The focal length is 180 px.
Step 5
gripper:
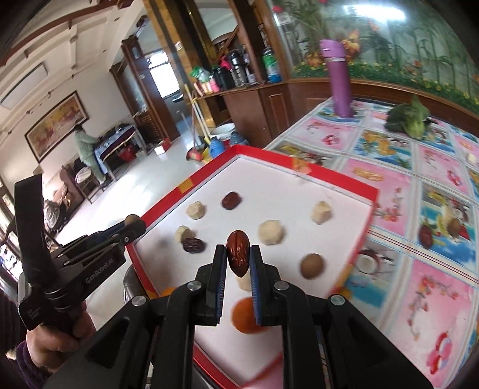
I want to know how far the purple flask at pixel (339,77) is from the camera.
Approximately 34.4 centimeters
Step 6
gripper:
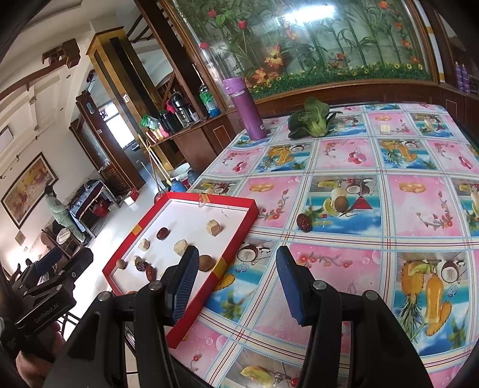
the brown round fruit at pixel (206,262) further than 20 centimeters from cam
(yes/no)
Yes
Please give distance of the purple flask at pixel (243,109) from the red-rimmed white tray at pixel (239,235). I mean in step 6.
Approximately 42.2 centimeters
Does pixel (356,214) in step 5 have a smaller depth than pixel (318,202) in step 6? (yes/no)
Yes
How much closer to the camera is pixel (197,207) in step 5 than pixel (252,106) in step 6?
26.3 centimeters
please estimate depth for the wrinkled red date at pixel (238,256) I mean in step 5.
Approximately 11.3 centimeters
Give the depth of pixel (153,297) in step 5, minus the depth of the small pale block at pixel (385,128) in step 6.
-13.9 centimeters
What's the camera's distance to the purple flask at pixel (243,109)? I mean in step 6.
Approximately 52.1 centimeters
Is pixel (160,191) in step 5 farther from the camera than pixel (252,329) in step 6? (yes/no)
Yes
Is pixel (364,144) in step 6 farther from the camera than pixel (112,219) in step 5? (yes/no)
No
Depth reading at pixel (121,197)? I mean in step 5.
Approximately 232.1 centimeters
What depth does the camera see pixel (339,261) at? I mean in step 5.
Approximately 16.1 centimeters
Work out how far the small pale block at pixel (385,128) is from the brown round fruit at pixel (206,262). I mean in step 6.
Approximately 47.6 centimeters
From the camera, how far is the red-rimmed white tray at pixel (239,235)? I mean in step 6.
Approximately 27.0 centimeters
